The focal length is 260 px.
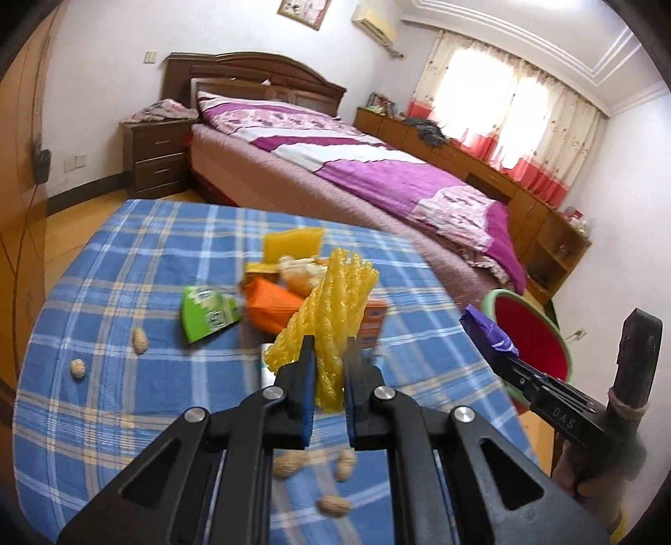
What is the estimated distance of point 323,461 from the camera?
16.8cm

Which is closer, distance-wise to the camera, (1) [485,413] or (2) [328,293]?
(2) [328,293]

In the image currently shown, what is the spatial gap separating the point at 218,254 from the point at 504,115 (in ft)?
11.37

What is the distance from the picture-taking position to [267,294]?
22.8 cm

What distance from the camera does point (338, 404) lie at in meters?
0.10

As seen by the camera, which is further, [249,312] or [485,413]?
[485,413]

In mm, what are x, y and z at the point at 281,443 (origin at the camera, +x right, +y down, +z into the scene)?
(-15, 49, 63)

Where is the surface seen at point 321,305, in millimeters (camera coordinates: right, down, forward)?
(-5, 14, 128)

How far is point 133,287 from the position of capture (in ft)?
0.74

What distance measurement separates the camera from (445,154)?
8.648ft

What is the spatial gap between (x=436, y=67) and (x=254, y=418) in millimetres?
3913

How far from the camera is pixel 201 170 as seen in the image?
1.32m

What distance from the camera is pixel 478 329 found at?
0.669 feet

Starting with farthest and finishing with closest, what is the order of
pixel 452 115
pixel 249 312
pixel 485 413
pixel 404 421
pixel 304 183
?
1. pixel 452 115
2. pixel 304 183
3. pixel 485 413
4. pixel 249 312
5. pixel 404 421

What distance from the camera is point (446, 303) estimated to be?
0.39 metres

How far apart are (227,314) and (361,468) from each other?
18.9 centimetres

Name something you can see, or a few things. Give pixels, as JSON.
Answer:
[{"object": "yellow foam net", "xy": [336, 302]}]

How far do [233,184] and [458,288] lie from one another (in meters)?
1.14
